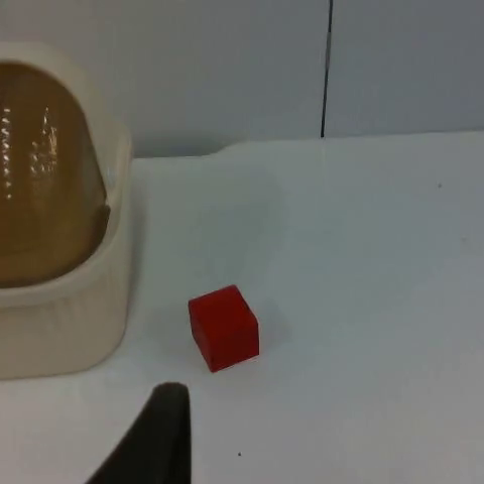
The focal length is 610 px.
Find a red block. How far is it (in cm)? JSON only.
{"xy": [223, 326], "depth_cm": 53.5}
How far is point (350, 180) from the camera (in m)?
0.75
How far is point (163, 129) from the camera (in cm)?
81.5
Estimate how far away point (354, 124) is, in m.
0.80
